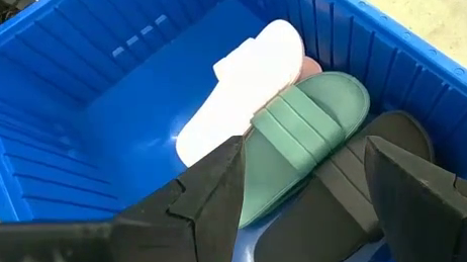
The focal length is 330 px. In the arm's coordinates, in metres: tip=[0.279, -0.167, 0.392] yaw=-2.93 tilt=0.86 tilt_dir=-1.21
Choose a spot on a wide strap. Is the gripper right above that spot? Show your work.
Wide strap: pixel (304, 134)
Going straight down, the gripper lands at: (336, 232)
Error right in the image: about -0.028 m
Error up in the image: about 0.104 m
Image right, in the arm's axes = (cos(yaw), sin(yaw)) = (cos(-2.93), sin(-2.93)) = (-0.978, -0.210)
Image up, in the arm's axes = (-sin(yaw), cos(yaw)) = (0.210, -0.978)
Move = error right * image right + error up * image up = -0.028 * (-0.978, -0.210) + 0.104 * (0.210, -0.978) = (0.049, -0.096) m
New position = tip + move = (0.279, -0.167) + (0.049, -0.096) = (0.328, -0.263) m
Length of the move = sqrt(0.049^2 + (-0.096)^2) = 0.108 m
Lined up (within 0.02 m)? 0.108 >= 0.02, so no
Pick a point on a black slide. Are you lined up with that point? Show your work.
Black slide: pixel (327, 226)
Going straight down, the gripper lands at: (336, 232)
Error right in the image: about -0.010 m
Error up in the image: about 0.007 m
Image right, in the arm's axes = (cos(yaw), sin(yaw)) = (cos(-2.93), sin(-2.93)) = (-0.978, -0.210)
Image up, in the arm's axes = (-sin(yaw), cos(yaw)) = (0.210, -0.978)
Move = error right * image right + error up * image up = -0.010 * (-0.978, -0.210) + 0.007 * (0.210, -0.978) = (0.011, -0.005) m
New position = tip + move = (0.279, -0.167) + (0.011, -0.005) = (0.290, -0.172) m
Length of the move = sqrt(0.011^2 + (-0.005)^2) = 0.012 m
Lined up (within 0.02 m)? 0.012 < 0.02, so yes
